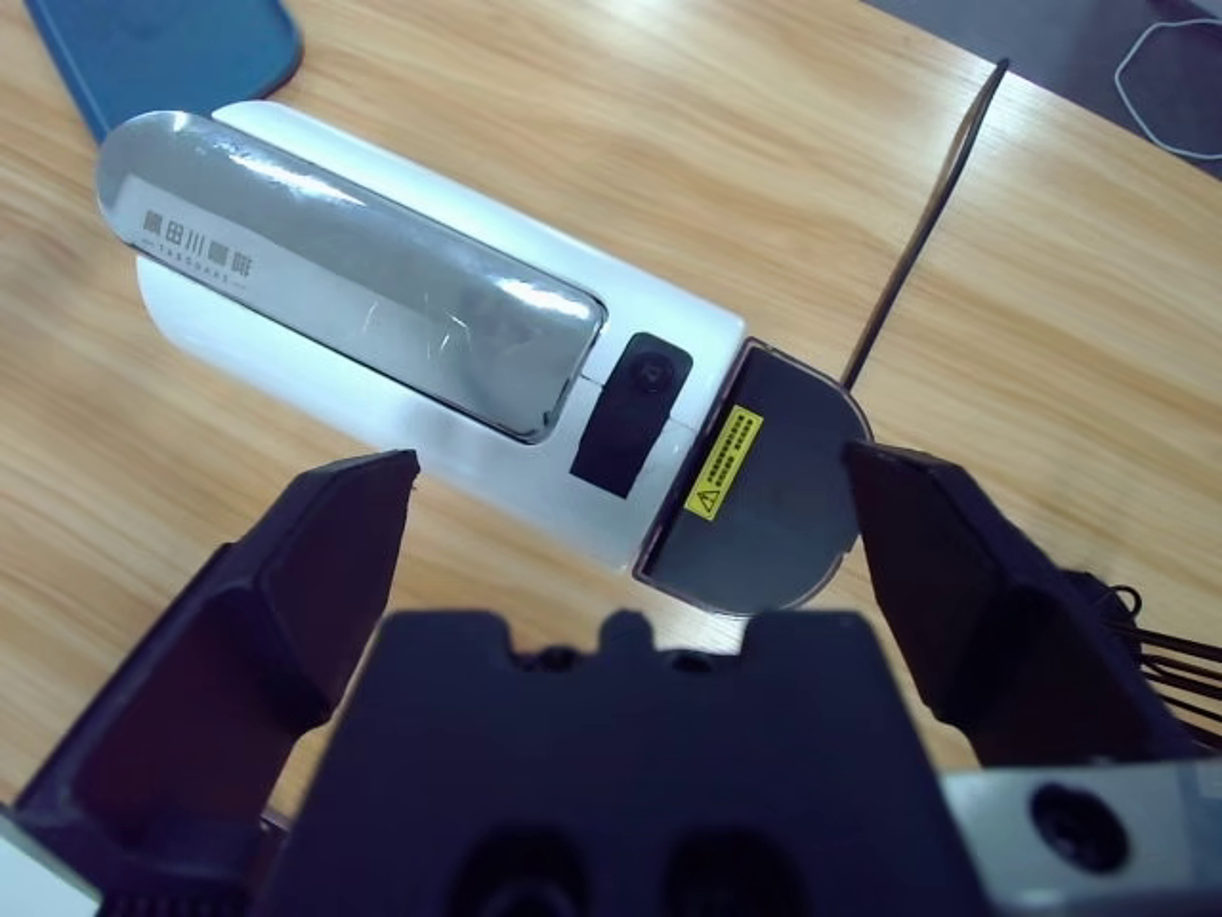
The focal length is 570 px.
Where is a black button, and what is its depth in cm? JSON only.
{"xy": [631, 409], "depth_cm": 16.8}
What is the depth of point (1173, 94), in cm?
114.0
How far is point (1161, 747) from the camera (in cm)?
5.4
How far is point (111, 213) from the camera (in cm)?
17.4
